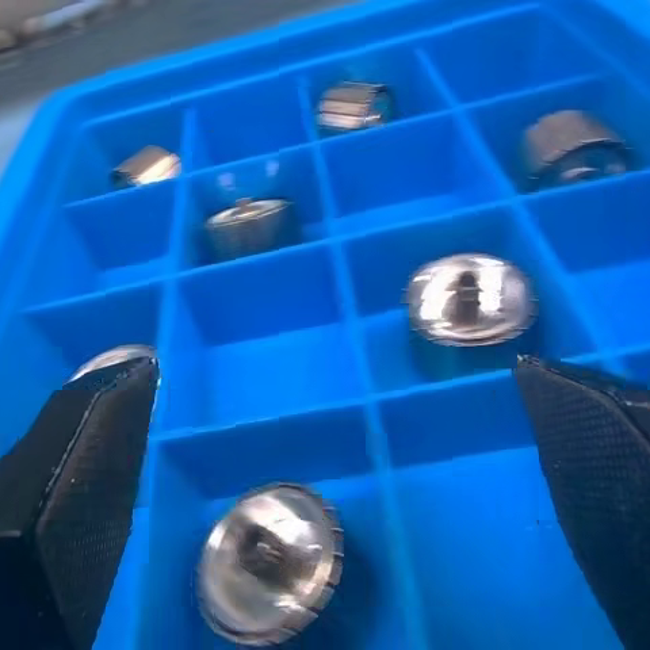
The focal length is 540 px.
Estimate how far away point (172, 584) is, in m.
0.12
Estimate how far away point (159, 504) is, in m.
0.12
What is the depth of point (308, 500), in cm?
11.8
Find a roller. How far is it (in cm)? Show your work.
Position in the image: (270, 559)
Edges: (198, 564), (341, 564)
Span in the image = 341 − 198 = 143 px
Physical span ≈ 3.1 cm
Distance = focal length × physical span ÷ span in the image = 540 × 3.1 ÷ 143 = 11.7 cm
